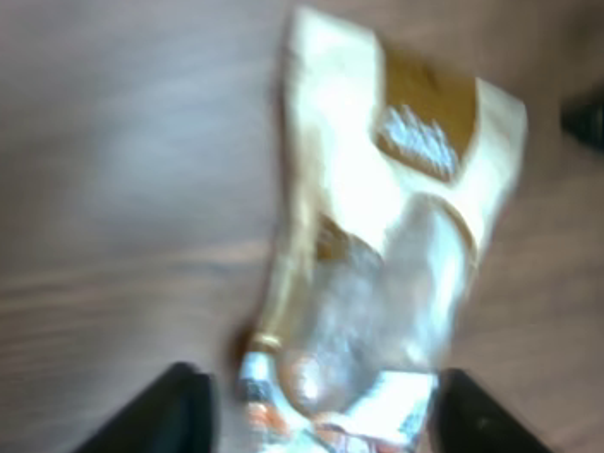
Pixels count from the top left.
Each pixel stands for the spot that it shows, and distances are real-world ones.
| d(the spot at [383, 57], the spot at [359, 229]) | 8.8 cm. |
| d(the spot at [12, 223], the spot at [549, 390]) | 32.6 cm. |
| d(the spot at [479, 265], the spot at [59, 259]) | 22.5 cm. |
